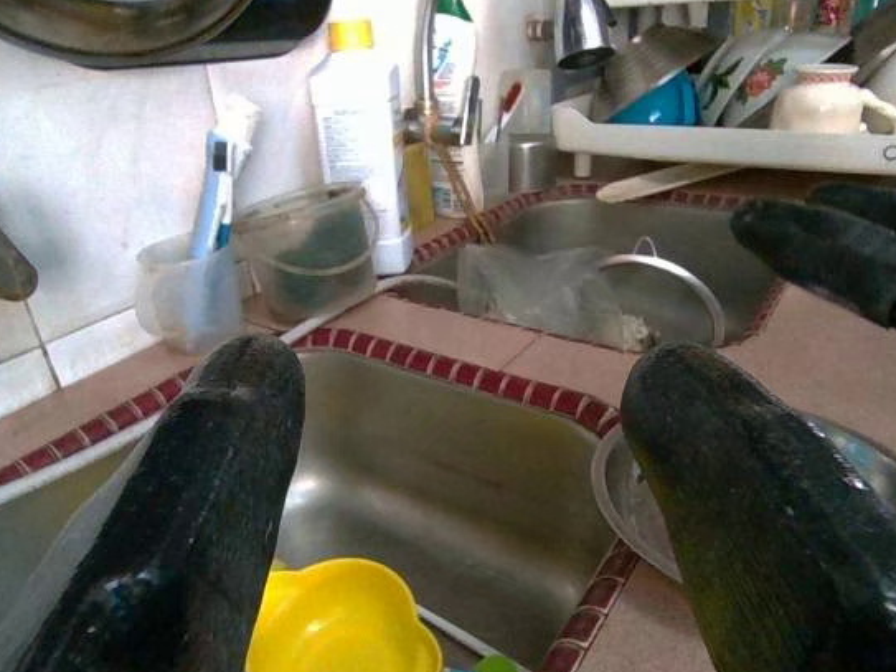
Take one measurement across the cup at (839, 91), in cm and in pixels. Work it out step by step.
Real span ≈ 7.1 cm
Opposite edges: (839, 133), (840, 65)
Apparent span = √((840 − 839)² + (133 − 65)²) = 68 px
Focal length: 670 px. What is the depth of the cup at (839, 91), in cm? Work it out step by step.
Distance from the camera = focal length × real span / apparent span = 670 × 7.1 / 68 = 70.0 cm
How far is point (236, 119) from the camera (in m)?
0.486
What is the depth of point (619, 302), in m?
0.834
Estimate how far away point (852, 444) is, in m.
0.354
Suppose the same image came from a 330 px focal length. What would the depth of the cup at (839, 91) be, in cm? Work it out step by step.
Distance from the camera = focal length × real span / apparent span = 330 × 7.1 / 68 = 34.5 cm
